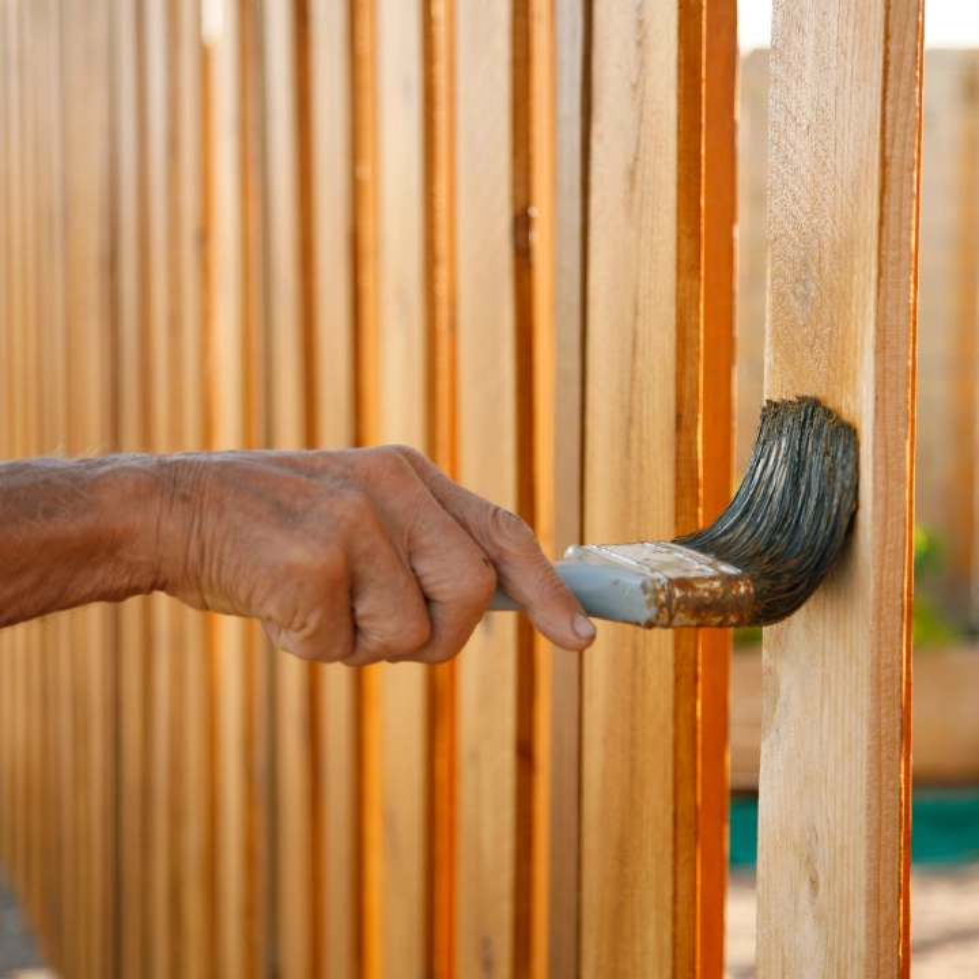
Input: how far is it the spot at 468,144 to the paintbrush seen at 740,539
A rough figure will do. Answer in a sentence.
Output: A string stretched from the spot at 468,144 to the paintbrush seen at 740,539 would measure 37 cm.
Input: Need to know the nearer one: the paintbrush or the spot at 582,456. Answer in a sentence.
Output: Looking at the paintbrush and the spot at 582,456, the camera sits closer to the paintbrush.
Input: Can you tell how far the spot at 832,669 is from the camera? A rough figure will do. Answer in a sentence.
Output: Measured from the camera, the spot at 832,669 is 67 cm away.
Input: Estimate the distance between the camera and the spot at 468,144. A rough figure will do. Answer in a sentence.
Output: Along the camera's viewing axis, the spot at 468,144 is 97 cm out.
